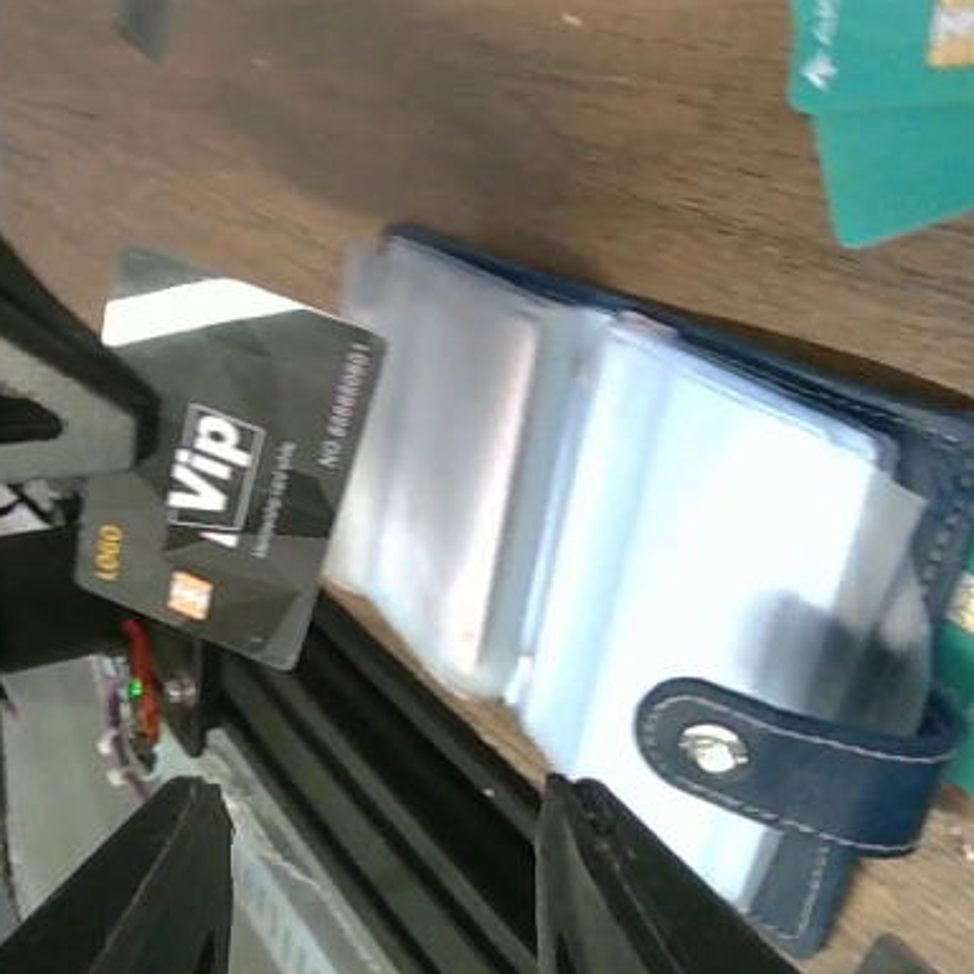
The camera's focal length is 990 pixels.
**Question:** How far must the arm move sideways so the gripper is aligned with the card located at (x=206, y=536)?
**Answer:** 37 millimetres to the left

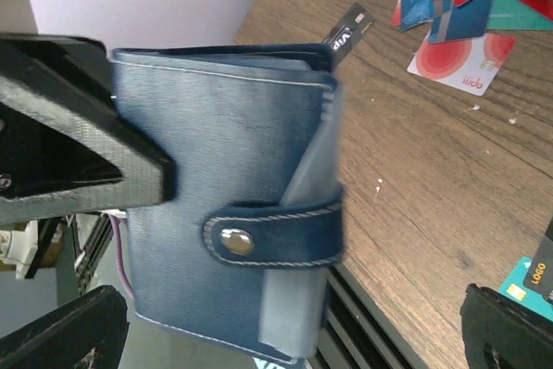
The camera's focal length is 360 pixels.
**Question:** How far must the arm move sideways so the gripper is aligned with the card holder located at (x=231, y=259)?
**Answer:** 21 millimetres to the left

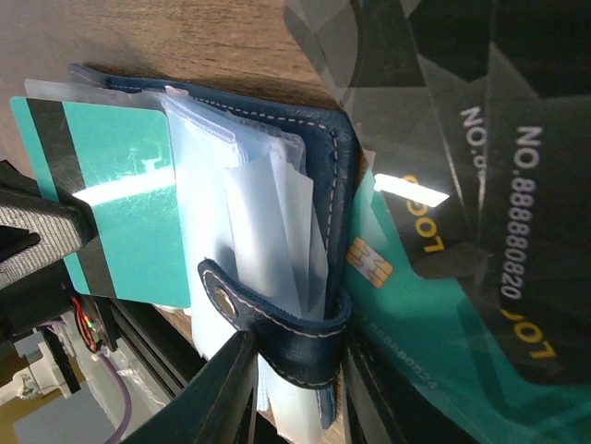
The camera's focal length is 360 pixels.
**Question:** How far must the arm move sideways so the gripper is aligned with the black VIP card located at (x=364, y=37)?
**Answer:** 11 millimetres to the right

